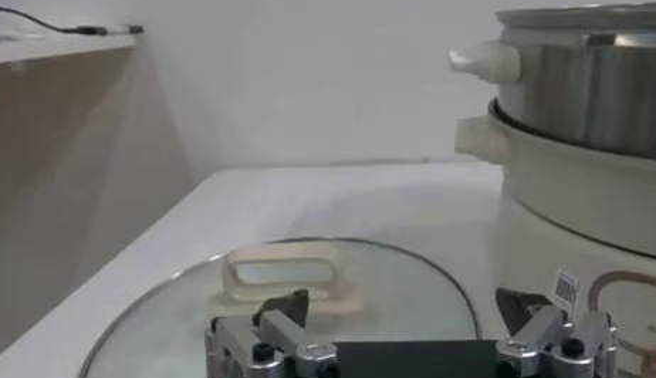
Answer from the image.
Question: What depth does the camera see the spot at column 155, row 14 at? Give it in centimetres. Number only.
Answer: 69.7

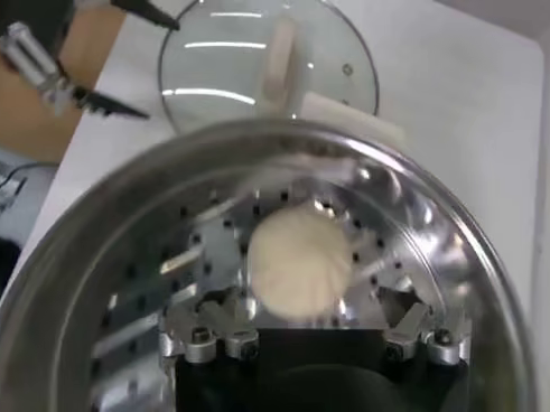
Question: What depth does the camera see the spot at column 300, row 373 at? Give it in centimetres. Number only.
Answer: 13.3

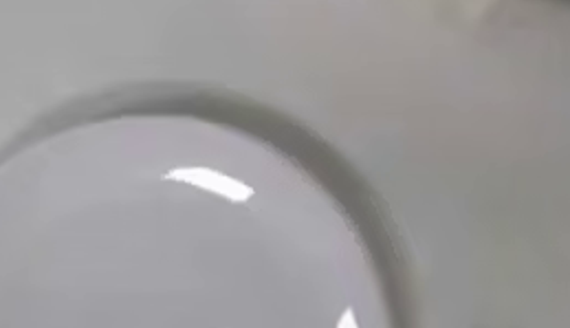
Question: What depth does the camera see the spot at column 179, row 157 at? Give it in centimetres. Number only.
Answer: 48.2

